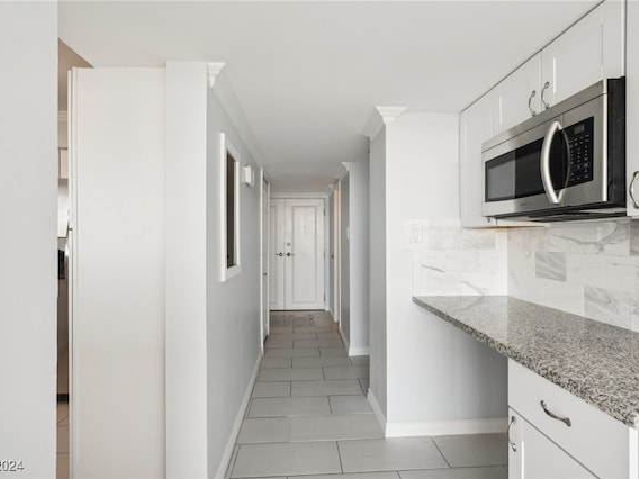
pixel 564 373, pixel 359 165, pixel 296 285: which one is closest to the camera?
pixel 564 373

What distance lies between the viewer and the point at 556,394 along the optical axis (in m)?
1.18

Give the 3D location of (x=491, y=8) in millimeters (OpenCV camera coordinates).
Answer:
(599, -808, 1403)

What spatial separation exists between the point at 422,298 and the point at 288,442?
124cm

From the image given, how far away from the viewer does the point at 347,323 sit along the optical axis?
187 inches

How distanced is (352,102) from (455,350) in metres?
1.71

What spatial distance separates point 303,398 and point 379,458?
1.00 meters

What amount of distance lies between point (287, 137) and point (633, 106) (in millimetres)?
2387

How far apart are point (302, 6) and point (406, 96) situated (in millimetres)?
1076

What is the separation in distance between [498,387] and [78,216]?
8.74 feet

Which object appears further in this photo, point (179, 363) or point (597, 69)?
point (179, 363)

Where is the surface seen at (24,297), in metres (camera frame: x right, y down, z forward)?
(-0.32, 0.06, 0.43)

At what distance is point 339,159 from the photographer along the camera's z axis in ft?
13.6

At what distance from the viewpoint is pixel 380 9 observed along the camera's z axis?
1409 mm

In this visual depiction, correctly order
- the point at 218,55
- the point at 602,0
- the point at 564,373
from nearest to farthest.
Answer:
the point at 564,373
the point at 602,0
the point at 218,55

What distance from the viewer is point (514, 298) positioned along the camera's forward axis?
8.19 feet

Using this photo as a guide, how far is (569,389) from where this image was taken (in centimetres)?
107

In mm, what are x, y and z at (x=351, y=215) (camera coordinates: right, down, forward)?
(352, -266, 4422)

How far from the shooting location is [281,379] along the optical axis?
365 centimetres

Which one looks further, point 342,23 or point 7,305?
point 342,23

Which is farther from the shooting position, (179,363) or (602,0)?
(179,363)

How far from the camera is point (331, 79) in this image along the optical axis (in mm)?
2022

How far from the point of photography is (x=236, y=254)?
2726 millimetres
